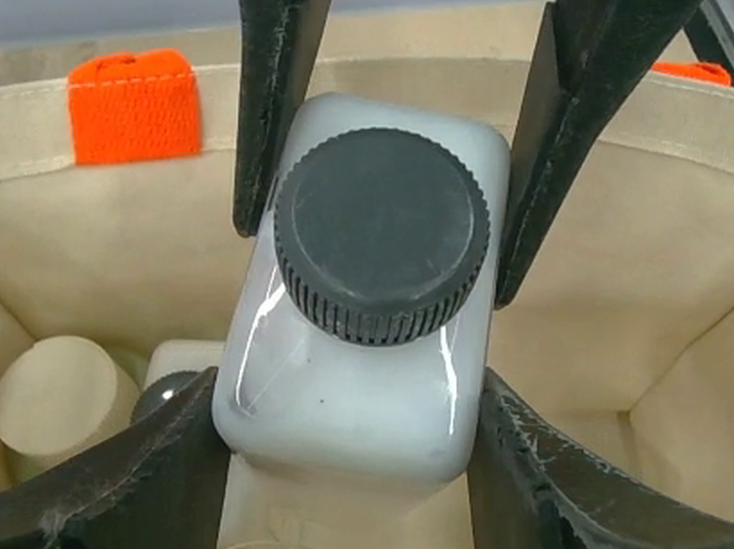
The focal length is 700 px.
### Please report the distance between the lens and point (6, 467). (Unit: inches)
10.5 inches.

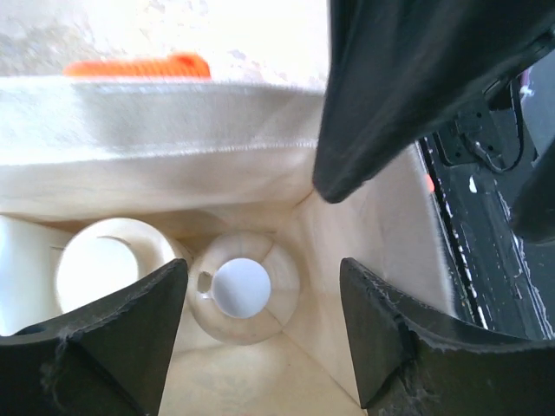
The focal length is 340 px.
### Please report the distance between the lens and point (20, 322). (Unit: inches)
6.7 inches.

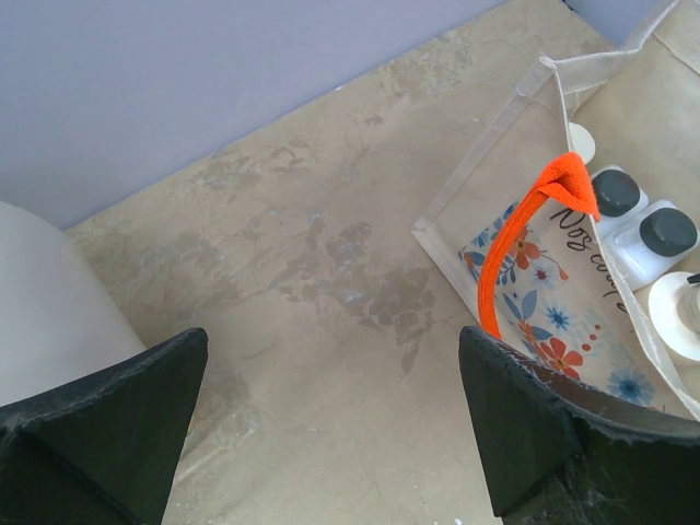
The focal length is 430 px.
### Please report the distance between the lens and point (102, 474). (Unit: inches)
3.4 inches.

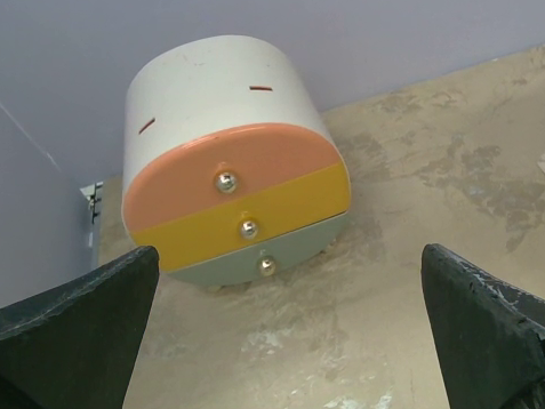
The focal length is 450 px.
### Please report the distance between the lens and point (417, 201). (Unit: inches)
23.3 inches.

